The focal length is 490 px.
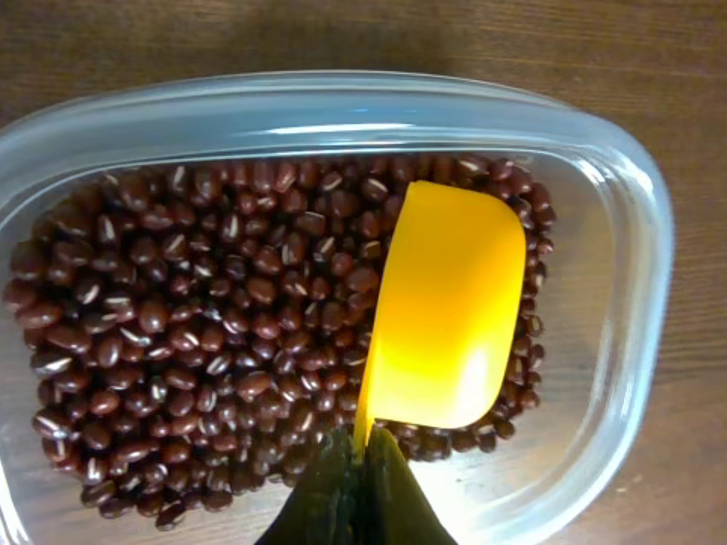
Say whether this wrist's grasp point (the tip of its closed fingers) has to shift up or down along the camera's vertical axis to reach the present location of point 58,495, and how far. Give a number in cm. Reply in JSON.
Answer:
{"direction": "down", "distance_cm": 4.0}

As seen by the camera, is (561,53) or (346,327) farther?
(561,53)

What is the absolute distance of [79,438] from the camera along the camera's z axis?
0.111 m

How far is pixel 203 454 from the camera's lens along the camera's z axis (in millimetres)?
129

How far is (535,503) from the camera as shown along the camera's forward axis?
5.48 inches

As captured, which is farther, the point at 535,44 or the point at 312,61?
the point at 535,44

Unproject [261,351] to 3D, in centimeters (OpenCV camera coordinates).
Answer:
(-2.6, 2.0, 12.4)

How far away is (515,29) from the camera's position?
0.171 meters

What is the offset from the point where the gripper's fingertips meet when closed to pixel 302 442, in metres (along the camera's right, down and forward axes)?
(-0.017, 0.012, 0.039)

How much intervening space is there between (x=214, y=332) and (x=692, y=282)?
0.230 meters

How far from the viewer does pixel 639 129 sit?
20.2cm

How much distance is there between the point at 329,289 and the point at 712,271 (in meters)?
0.214

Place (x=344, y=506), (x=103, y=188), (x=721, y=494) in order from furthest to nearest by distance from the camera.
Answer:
(x=721, y=494) > (x=103, y=188) > (x=344, y=506)

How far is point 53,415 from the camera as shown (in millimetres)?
103

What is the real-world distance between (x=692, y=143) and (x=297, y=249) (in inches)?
7.57

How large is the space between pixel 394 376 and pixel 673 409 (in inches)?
9.01

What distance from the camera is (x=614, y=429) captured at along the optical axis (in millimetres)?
134

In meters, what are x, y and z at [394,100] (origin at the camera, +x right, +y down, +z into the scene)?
(0.006, -0.031, 0.088)

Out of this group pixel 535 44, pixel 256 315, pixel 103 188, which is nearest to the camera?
pixel 103 188

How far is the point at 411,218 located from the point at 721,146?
19.4cm

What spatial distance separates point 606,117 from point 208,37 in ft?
0.497

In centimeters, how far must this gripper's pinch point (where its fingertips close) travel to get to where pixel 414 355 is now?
2.2

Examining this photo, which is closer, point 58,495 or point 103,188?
point 103,188

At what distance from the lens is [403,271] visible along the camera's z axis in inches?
4.08

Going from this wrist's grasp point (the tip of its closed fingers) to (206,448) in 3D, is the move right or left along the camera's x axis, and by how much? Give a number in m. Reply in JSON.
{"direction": "left", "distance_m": 0.041}

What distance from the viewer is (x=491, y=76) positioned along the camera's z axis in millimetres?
173

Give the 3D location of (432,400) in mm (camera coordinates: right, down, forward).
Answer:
(15, 28, 107)
